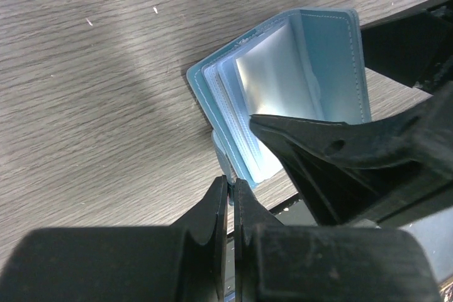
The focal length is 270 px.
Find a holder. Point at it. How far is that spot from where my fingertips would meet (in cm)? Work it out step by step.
Where the fingertips would meet: at (228, 185), depth ≈ 14.9 cm
Holder: at (326, 69), depth ≈ 18.0 cm
Forward = object depth − fingertip depth = 18.0 − 14.9 = 3.1 cm
Right of the fingertips ≈ 6.4 cm
Down from the fingertips ≈ -7.3 cm
Total distance = √(forward² + right² + down²) = √(3.1² + 6.4² + (-7.3)²) = 10.2 cm
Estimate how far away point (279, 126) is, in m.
0.140
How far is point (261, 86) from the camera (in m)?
0.182
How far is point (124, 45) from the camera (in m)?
0.148
